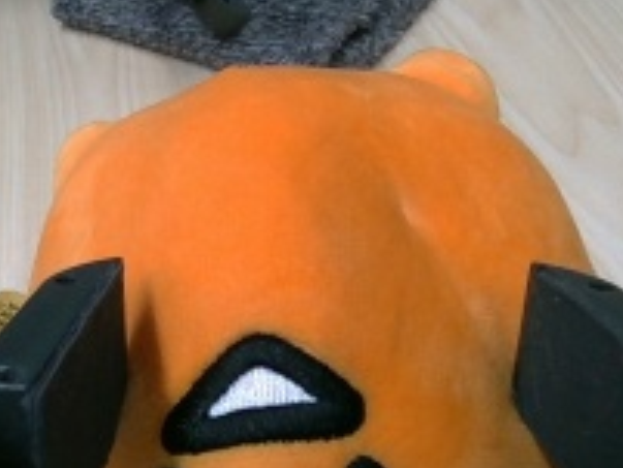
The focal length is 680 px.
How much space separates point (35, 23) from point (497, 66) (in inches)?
8.56

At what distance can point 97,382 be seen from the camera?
0.261 feet

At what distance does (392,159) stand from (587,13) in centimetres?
22.7

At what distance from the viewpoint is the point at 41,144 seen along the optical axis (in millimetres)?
270

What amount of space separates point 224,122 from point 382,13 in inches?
7.89

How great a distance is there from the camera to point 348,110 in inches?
4.51

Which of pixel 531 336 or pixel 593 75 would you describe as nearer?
pixel 531 336

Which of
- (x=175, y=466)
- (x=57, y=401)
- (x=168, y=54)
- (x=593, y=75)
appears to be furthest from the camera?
(x=168, y=54)

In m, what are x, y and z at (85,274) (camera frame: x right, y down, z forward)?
(-0.030, 0.005, 0.087)

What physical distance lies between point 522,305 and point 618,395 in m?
0.03

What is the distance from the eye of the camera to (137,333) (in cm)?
9.5

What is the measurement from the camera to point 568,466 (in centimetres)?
8.4

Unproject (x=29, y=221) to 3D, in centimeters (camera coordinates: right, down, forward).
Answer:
(-10.5, -0.5, 24.4)

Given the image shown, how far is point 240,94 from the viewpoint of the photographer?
114 mm

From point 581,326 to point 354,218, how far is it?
33 millimetres

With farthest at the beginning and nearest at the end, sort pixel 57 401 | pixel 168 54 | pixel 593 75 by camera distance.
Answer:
1. pixel 168 54
2. pixel 593 75
3. pixel 57 401

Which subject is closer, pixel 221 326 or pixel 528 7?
pixel 221 326

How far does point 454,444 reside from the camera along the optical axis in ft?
0.30

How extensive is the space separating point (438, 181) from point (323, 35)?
0.16 metres

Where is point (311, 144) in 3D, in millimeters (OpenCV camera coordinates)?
(0, -13, 103)

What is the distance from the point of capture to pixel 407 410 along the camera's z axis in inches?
3.53

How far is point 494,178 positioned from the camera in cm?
11.6
